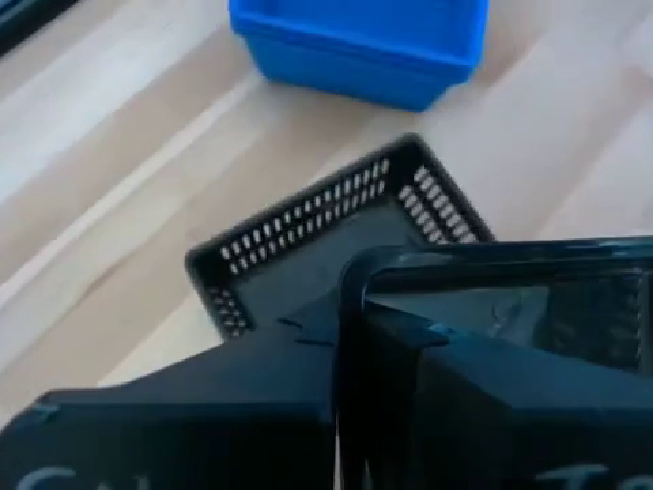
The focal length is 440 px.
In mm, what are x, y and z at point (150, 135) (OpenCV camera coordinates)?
(-130, -80, 315)

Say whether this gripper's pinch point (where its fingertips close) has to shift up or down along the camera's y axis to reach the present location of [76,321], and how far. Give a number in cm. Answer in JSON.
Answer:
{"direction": "down", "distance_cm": 2.8}

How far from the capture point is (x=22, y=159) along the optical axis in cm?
29.7

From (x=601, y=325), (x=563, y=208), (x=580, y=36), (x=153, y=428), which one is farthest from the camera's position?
(x=580, y=36)

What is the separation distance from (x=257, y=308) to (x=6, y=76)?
0.263 m

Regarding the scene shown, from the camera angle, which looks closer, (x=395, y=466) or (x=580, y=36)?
(x=395, y=466)

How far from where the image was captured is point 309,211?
10.81 inches

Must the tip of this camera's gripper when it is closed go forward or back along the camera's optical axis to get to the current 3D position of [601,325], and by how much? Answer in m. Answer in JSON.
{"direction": "forward", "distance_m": 0.038}

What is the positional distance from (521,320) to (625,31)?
0.387 m

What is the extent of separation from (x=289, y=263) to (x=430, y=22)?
0.771 ft

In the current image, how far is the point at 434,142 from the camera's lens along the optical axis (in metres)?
0.339

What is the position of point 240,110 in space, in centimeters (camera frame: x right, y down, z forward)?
(-6.6, -10.1, 33.0)

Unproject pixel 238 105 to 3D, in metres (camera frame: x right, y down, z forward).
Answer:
(-0.067, -0.106, 0.332)

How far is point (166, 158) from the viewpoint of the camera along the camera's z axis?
0.311 m

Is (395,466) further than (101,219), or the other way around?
(101,219)

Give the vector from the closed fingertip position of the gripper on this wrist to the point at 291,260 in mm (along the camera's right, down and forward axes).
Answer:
(-26, -10, 182)

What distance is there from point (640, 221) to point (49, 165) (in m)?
0.430

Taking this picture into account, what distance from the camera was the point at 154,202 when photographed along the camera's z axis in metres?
0.299

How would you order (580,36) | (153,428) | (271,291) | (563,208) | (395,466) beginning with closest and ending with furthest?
1. (153,428)
2. (395,466)
3. (271,291)
4. (563,208)
5. (580,36)

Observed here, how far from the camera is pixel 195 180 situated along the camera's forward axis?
30.8 centimetres

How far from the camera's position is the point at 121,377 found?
10.23 inches

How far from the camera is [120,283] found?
0.278 m

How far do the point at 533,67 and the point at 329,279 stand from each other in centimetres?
25.3

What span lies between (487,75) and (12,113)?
36.8cm

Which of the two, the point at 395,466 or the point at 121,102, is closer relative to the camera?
the point at 395,466

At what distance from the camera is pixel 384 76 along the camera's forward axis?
11.52 inches

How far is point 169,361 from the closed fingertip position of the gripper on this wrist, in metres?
0.193
